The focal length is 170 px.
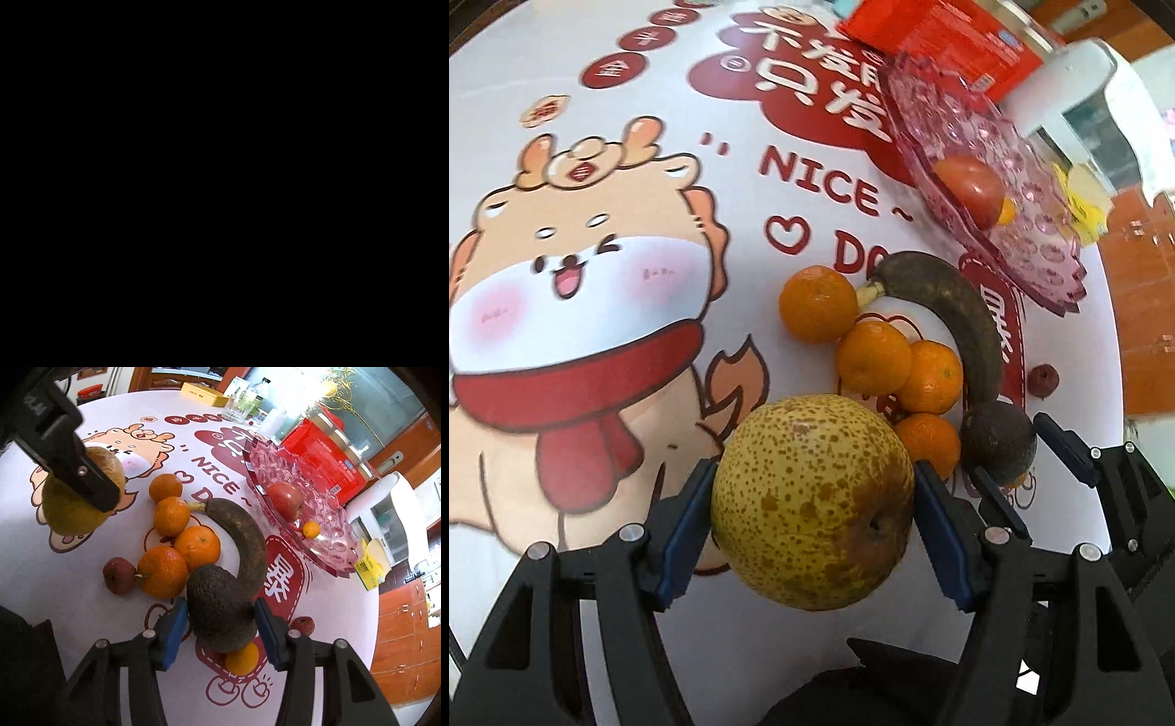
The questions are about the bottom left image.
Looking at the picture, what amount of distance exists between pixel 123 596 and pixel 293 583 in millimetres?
220

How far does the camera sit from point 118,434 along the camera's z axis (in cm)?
20.1

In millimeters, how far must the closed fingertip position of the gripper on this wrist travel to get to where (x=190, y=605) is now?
26

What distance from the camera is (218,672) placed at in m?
0.142

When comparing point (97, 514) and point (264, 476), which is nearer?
point (97, 514)

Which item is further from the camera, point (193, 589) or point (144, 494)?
point (144, 494)

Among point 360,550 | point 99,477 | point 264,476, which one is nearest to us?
point 99,477

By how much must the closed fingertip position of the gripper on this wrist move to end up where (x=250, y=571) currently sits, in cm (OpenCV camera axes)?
(3.0, -2.1, 4.6)

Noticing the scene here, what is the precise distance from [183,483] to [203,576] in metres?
0.154

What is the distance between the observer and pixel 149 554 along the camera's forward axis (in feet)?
0.419

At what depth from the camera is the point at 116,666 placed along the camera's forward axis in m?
0.060

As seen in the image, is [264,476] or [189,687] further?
[264,476]

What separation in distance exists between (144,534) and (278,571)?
178mm

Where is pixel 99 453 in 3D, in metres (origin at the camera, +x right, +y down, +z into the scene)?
(-0.081, -0.070, 0.074)

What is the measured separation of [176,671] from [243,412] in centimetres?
62.0

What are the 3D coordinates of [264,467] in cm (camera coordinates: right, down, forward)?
(7.9, -16.2, 26.8)

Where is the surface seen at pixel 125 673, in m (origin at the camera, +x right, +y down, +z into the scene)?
(-0.086, 0.104, 0.106)

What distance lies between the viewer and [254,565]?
17.8cm

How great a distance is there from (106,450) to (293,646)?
0.164 m

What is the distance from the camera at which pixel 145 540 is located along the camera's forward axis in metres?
0.164

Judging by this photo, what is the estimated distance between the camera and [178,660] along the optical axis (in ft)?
0.436

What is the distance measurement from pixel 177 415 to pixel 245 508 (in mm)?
315

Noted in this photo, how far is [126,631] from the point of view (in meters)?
0.124

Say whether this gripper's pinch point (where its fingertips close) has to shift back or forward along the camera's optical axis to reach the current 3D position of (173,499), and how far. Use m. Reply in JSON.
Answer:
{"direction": "forward", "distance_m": 0.027}

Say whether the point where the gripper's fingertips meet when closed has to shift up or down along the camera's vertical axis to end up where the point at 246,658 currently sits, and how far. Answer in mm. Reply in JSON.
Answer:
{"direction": "down", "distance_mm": 56}

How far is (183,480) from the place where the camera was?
0.216m

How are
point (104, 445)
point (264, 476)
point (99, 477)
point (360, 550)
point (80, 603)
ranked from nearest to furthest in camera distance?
point (99, 477)
point (80, 603)
point (104, 445)
point (264, 476)
point (360, 550)
